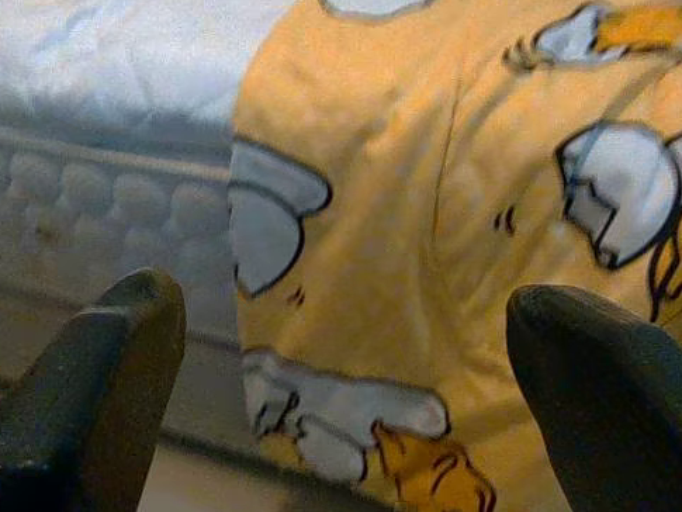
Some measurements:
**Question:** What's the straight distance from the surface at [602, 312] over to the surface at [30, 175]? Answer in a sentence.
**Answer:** The distance from the surface at [602, 312] to the surface at [30, 175] is 23.6 in.

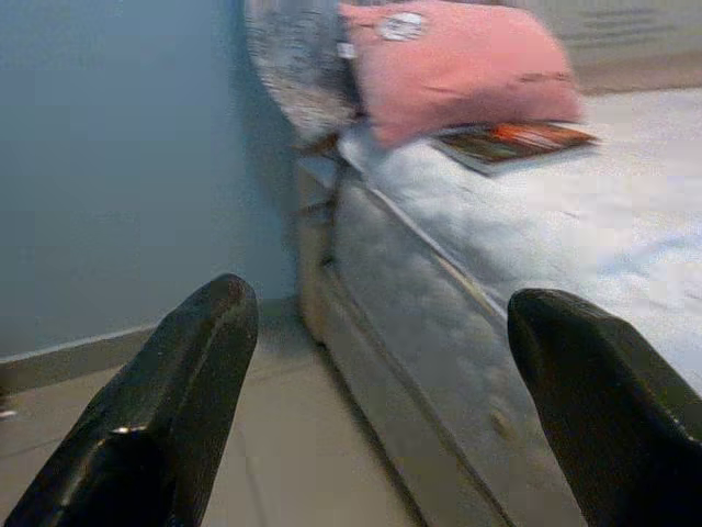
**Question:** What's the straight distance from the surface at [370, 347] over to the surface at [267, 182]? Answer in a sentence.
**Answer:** The distance from the surface at [370, 347] to the surface at [267, 182] is 17.1 in.

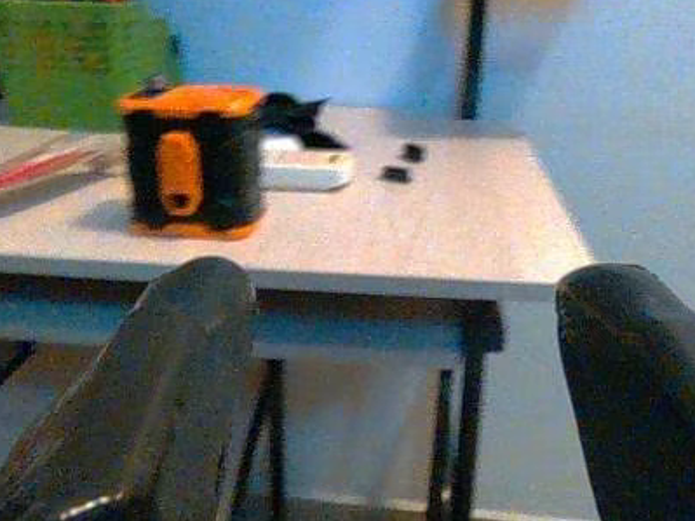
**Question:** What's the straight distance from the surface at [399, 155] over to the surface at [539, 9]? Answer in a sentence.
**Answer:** The distance from the surface at [399, 155] to the surface at [539, 9] is 10.8 in.

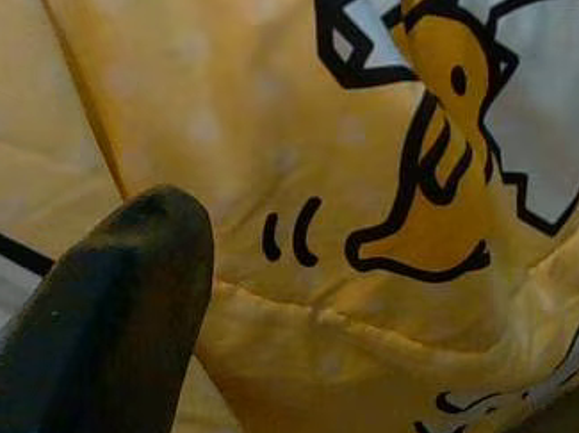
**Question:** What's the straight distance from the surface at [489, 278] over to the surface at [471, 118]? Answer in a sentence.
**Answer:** The distance from the surface at [489, 278] to the surface at [471, 118] is 2.7 in.

